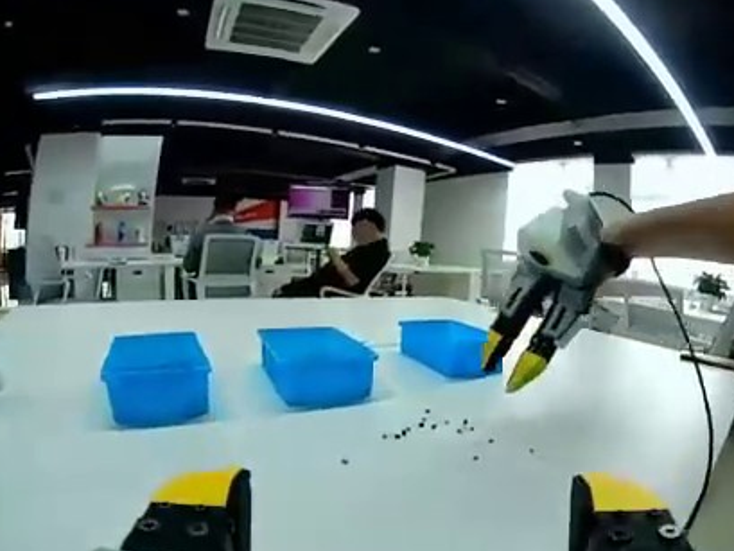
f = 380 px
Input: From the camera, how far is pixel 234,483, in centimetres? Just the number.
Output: 9.2
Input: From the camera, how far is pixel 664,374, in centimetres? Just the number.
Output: 53.2
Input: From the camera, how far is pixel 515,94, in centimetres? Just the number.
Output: 304.4
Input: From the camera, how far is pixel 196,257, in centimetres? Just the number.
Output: 260.7
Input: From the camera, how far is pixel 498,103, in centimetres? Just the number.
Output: 330.7
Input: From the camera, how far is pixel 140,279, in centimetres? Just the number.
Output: 275.6
